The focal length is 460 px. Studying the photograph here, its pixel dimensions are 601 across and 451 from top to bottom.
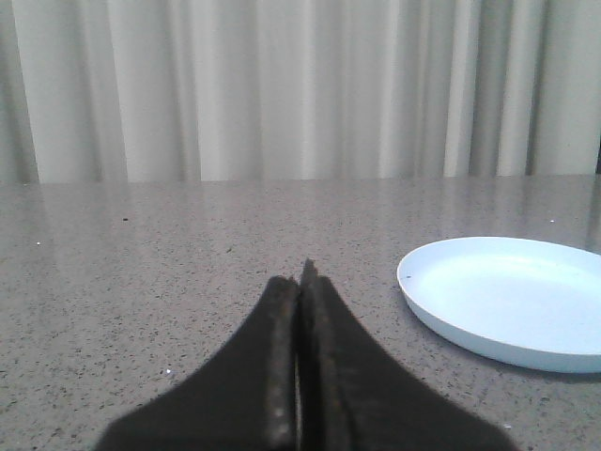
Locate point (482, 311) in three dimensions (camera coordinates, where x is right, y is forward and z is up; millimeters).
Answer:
(133, 342, -79)

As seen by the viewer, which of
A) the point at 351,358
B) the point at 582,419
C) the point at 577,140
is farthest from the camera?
the point at 577,140

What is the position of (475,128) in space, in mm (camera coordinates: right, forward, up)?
(285, 758, 125)

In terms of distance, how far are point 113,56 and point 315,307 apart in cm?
73.2

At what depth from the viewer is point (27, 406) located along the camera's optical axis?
0.26 metres

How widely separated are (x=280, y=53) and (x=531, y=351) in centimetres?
57.8

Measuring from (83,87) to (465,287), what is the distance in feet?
2.14

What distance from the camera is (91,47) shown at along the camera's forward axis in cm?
72.1

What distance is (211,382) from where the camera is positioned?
2.75 inches

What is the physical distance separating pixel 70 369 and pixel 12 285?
0.17 m

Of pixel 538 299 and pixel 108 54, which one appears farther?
pixel 108 54

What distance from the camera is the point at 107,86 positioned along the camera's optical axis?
2.423 ft

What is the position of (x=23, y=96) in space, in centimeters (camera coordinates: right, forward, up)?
(-44.2, 73.7, 17.2)

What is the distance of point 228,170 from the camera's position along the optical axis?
2.518 feet

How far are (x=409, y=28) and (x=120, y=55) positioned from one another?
443mm

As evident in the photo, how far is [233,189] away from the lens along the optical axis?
721 millimetres

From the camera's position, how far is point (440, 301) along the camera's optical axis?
358mm

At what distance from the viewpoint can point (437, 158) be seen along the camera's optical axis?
772mm

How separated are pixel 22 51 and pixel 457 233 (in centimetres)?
68.2

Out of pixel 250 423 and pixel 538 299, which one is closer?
pixel 250 423

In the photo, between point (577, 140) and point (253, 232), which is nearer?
point (253, 232)

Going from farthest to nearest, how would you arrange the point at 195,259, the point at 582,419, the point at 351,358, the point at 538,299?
the point at 195,259 → the point at 538,299 → the point at 582,419 → the point at 351,358

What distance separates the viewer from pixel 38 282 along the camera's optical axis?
41.0 centimetres
